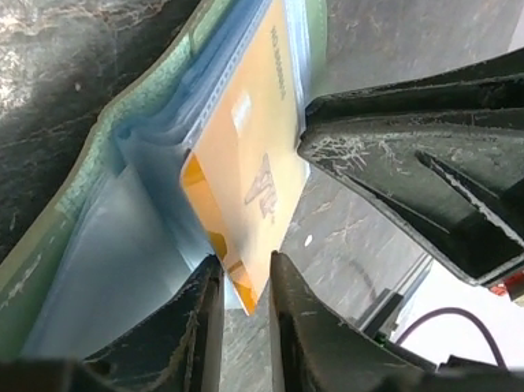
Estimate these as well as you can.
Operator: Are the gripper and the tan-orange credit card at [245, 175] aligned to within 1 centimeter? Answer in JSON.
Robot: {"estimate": false}
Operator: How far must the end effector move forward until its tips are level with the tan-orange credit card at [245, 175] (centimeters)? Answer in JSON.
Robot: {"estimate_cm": 1}
